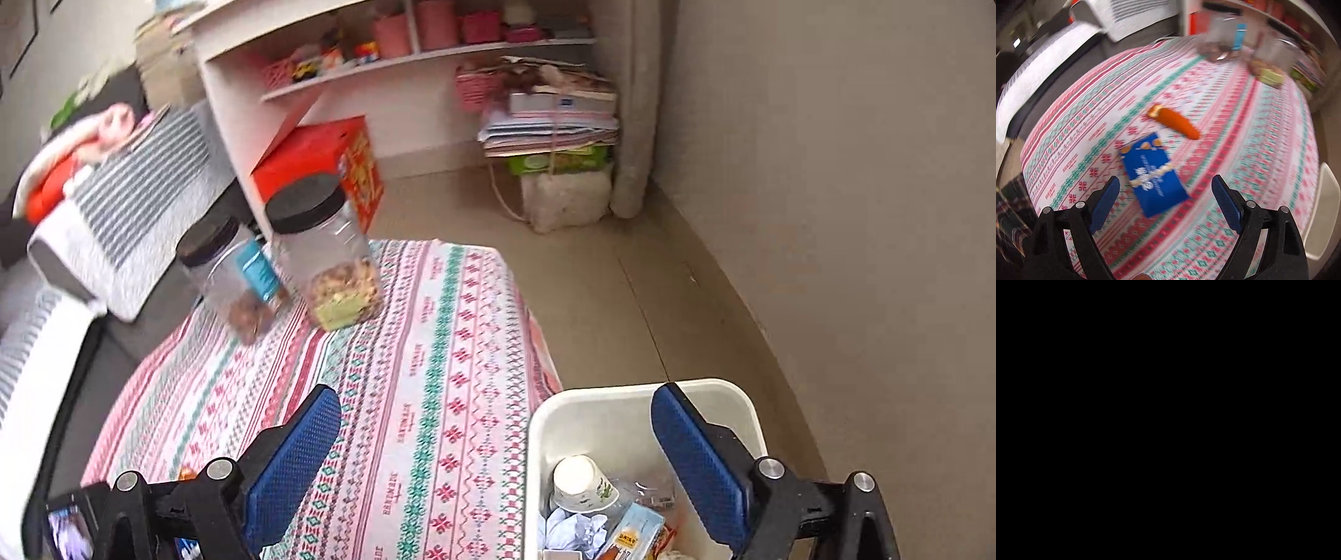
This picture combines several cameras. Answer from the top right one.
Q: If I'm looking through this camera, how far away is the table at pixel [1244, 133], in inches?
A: About 7.3 in
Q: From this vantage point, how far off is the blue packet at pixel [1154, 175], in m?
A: About 0.150 m
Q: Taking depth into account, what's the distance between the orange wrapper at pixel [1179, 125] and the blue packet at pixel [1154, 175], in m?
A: About 0.074 m
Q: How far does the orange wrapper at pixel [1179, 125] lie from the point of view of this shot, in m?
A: About 0.179 m
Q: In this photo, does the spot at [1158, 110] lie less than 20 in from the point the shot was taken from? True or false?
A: True
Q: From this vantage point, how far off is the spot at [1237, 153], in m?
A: About 0.172 m
